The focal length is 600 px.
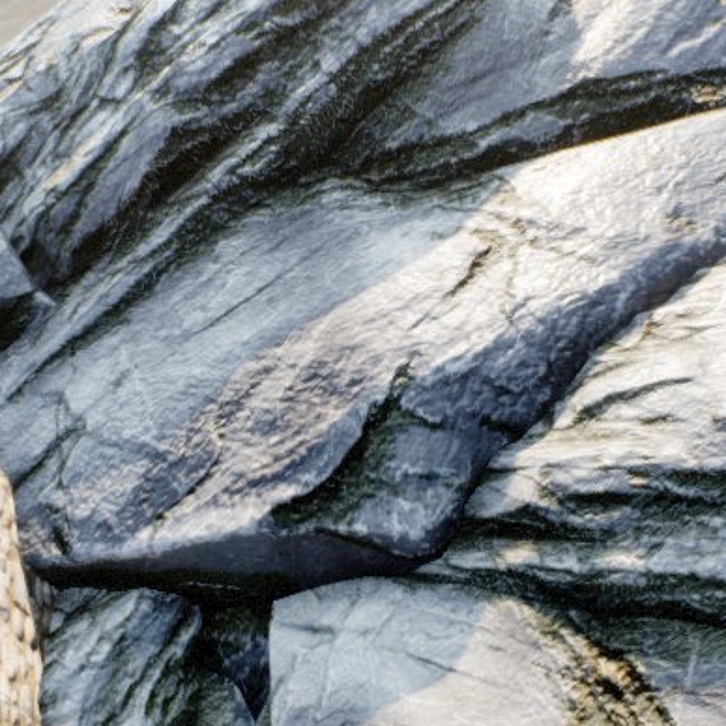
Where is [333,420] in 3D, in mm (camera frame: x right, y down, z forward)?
(-284, 533, 5566)

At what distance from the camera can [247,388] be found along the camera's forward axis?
6.28 m

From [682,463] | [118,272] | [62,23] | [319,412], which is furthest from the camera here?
[62,23]

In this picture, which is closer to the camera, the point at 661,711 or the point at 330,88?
the point at 661,711

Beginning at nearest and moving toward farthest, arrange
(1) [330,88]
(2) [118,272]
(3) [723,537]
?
(3) [723,537], (2) [118,272], (1) [330,88]

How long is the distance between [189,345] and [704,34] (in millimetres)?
7781

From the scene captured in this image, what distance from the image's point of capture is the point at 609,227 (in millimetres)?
6557

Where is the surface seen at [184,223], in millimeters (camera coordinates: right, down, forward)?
(-2597, -2011, 8524)

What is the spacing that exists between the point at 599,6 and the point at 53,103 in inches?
369

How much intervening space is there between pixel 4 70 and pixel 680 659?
1677 centimetres

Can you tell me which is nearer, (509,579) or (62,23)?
(509,579)

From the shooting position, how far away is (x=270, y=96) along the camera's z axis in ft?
30.4

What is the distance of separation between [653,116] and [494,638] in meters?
6.90

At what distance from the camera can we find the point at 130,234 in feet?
29.0

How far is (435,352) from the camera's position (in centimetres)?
588

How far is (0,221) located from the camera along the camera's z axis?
10.2 metres

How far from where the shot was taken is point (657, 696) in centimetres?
388

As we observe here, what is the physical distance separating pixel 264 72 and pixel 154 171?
2.38m

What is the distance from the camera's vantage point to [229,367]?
21.7 feet

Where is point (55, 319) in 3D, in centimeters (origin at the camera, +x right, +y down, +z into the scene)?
(-454, -65, 852)

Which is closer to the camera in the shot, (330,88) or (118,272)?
(118,272)

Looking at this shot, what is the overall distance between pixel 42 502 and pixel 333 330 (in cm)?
377

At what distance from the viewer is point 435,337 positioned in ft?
19.8
